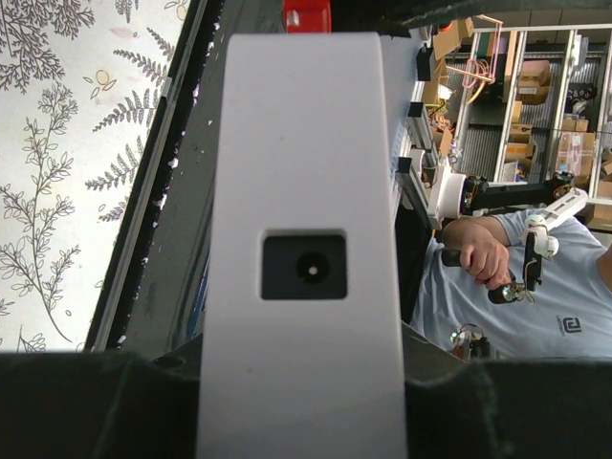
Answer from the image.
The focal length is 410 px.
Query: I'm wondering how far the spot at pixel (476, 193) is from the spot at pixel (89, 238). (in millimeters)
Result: Roughly 913 millimetres
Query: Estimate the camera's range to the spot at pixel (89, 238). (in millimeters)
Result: Roughly 223 millimetres
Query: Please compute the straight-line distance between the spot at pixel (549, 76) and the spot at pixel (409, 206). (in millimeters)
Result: Roughly 3599 millimetres
